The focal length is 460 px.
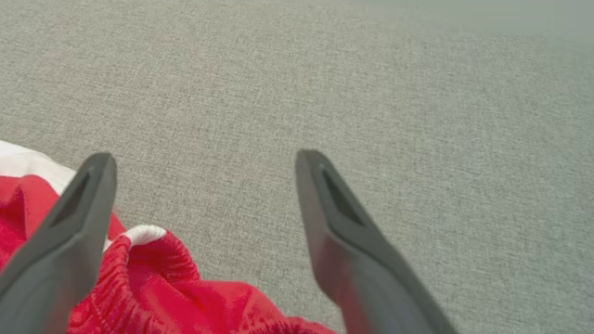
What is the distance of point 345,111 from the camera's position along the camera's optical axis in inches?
11.04

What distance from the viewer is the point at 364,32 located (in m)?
0.350

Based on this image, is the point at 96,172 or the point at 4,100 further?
the point at 4,100

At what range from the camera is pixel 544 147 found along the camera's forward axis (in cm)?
29.1

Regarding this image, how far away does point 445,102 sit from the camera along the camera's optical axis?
0.994 ft

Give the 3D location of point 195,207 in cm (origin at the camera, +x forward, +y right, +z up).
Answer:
(21.8, -4.8, -2.0)

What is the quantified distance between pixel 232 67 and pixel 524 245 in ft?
0.593

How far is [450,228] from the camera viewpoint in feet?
0.788

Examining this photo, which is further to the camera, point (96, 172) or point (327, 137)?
point (327, 137)

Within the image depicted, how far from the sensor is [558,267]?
0.238 metres

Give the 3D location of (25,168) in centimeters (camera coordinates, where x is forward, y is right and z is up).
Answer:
(17.6, -11.4, -0.2)

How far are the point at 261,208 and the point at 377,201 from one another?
0.057 m

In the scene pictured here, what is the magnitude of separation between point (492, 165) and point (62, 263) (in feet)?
0.806

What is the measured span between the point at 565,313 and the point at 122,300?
0.187m

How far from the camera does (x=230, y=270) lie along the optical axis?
202 mm

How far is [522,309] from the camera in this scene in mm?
221

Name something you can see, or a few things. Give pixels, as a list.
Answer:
- elastic waistband (189, 324)
